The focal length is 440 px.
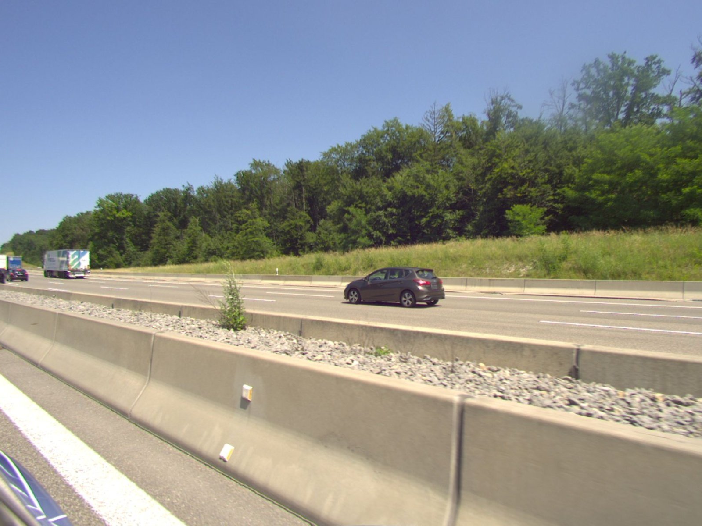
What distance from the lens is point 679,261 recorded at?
22.2 m

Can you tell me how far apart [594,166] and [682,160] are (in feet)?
22.6

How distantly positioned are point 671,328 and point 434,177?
44057 mm

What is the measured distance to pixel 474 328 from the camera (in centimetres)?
1058

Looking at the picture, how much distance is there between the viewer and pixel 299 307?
16947 mm

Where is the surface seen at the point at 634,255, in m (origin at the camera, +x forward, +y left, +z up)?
(22.97, -15.33, 0.38)

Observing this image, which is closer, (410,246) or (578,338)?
(578,338)

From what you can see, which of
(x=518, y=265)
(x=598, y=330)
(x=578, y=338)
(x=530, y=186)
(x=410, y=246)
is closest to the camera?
(x=578, y=338)

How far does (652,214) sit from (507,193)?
13701 millimetres

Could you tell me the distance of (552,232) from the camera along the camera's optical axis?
40201 millimetres

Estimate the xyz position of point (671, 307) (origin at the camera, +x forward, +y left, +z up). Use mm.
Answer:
(14865, -11260, -1537)

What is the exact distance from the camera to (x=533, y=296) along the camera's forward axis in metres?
21.6

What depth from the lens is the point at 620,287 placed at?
65.7 ft

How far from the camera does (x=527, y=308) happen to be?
15.6 meters

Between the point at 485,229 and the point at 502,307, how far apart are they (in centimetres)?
3312

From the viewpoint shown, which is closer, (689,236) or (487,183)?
(689,236)

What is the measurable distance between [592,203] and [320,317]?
34.7m

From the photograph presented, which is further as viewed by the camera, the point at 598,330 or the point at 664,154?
the point at 664,154

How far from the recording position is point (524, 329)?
10102 millimetres

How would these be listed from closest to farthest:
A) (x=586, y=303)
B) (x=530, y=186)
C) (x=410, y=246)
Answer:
(x=586, y=303) → (x=530, y=186) → (x=410, y=246)

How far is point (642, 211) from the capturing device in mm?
31324

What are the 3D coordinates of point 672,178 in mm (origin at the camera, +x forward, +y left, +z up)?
(29840, -22683, 5797)

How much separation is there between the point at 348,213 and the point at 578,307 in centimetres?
4002
